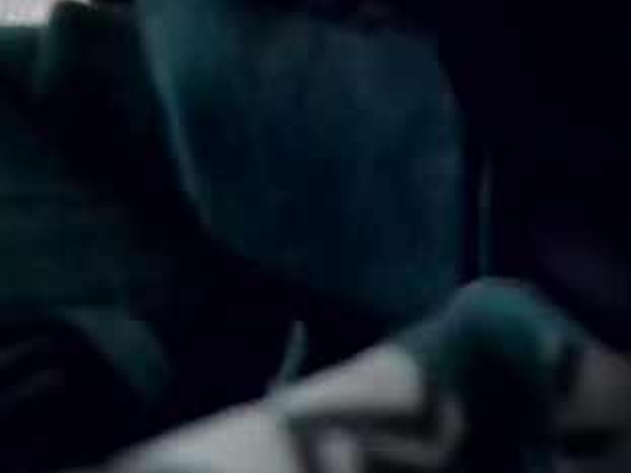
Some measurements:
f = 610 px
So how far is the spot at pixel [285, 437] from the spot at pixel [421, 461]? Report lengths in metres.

0.016

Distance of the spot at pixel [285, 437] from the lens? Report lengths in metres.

0.066

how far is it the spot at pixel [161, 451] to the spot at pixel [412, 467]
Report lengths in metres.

0.027

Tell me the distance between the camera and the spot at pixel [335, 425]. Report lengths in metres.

0.069

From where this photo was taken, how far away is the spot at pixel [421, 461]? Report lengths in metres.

0.069

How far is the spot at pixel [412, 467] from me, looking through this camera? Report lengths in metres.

0.069

